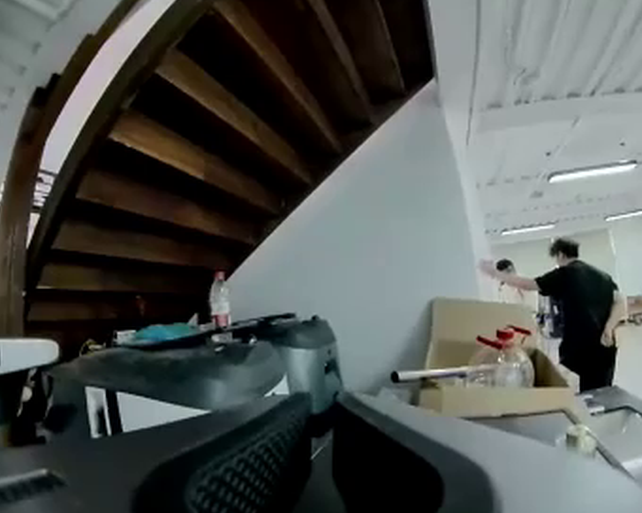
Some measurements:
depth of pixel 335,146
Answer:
164.4 centimetres
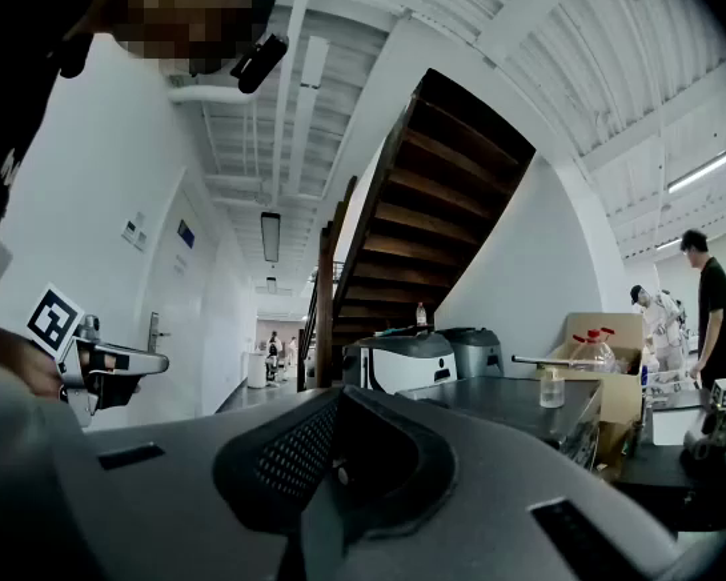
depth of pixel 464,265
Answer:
201.0 centimetres
